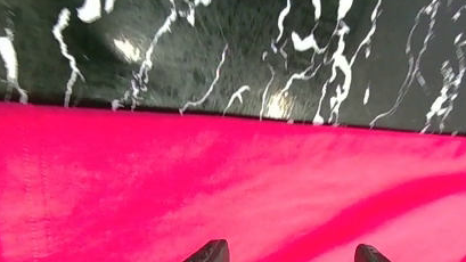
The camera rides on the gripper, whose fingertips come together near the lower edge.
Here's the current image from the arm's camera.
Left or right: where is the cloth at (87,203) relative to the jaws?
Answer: That's left.
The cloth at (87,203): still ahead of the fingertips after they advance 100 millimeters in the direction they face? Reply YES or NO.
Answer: NO
